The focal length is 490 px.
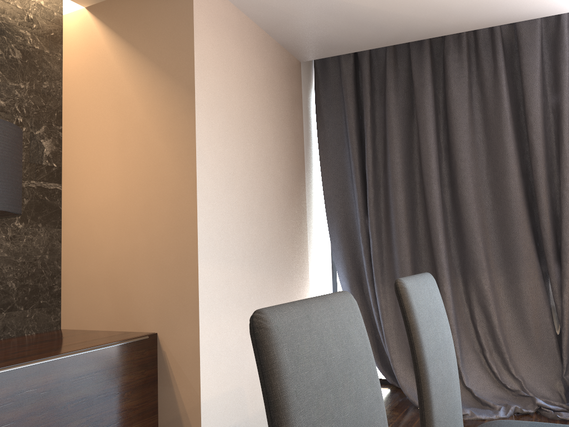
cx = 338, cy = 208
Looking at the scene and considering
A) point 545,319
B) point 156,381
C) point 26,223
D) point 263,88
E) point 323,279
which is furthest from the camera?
point 323,279

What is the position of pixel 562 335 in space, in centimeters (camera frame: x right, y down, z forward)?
(149, 84, 324)

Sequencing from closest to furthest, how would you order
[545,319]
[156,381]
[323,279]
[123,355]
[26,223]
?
1. [123,355]
2. [156,381]
3. [26,223]
4. [545,319]
5. [323,279]

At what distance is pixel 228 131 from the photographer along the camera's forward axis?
106 inches

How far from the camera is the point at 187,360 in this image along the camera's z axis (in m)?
2.33

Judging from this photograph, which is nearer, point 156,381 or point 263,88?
point 156,381

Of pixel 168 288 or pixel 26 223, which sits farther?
pixel 26 223

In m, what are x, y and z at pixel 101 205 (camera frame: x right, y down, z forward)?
(-1.28, -0.01, 2.64)

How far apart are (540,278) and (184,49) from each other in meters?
2.67

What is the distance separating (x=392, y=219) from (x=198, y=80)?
1.74 metres

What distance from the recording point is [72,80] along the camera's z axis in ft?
9.19

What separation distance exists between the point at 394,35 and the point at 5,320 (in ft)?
9.30

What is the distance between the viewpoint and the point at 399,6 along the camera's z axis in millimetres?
2947

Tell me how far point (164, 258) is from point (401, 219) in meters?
1.73

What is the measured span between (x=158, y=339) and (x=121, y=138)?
42.3 inches

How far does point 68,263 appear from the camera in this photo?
8.93ft

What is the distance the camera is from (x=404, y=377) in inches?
131

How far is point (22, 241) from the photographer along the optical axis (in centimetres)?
255

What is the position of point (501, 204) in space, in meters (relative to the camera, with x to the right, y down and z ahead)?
(1.15, -0.03, 3.43)

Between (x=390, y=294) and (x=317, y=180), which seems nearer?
(x=390, y=294)

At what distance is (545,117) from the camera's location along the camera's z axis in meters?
3.41

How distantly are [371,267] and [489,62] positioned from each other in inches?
67.7

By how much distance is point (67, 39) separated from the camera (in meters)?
2.84
